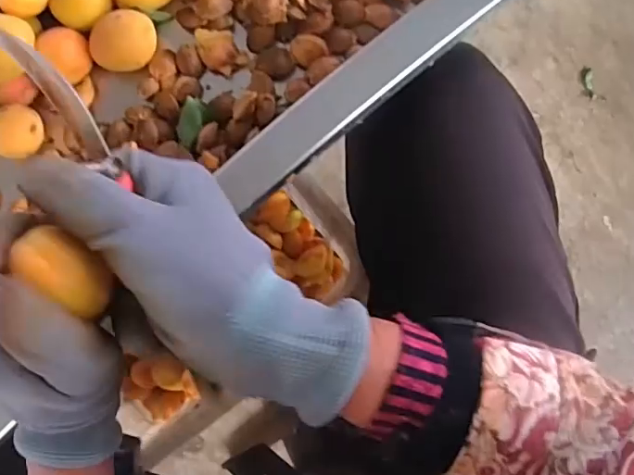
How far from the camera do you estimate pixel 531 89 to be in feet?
2.427

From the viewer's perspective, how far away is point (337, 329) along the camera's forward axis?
0.645 feet

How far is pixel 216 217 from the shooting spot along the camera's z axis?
215 millimetres

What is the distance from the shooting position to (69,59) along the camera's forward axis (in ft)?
1.097

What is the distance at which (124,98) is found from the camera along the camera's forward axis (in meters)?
0.380

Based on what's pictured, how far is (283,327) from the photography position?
192 mm

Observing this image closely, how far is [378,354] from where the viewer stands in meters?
0.203

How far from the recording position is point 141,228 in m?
0.189
